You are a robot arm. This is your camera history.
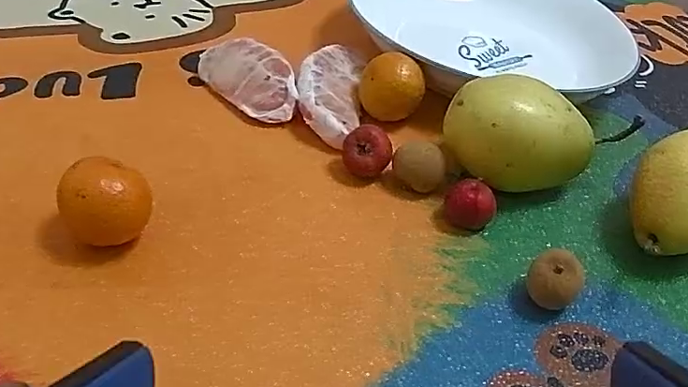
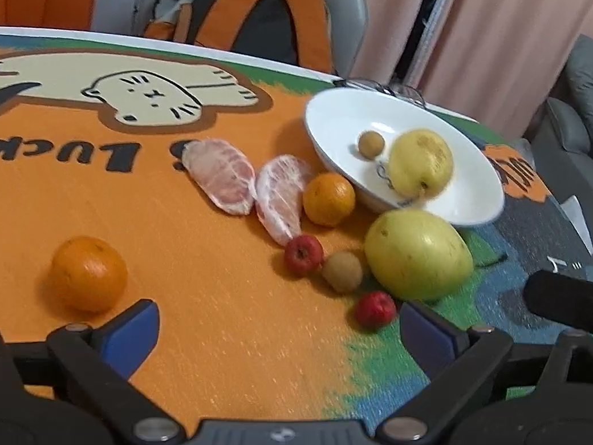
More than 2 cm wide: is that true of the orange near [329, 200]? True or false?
True.

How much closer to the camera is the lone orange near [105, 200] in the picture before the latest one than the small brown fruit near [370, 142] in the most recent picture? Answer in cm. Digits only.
11.7

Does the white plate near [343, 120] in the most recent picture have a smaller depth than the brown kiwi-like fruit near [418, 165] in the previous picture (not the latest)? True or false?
False.

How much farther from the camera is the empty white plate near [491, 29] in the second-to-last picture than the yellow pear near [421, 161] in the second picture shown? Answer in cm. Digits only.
18.4

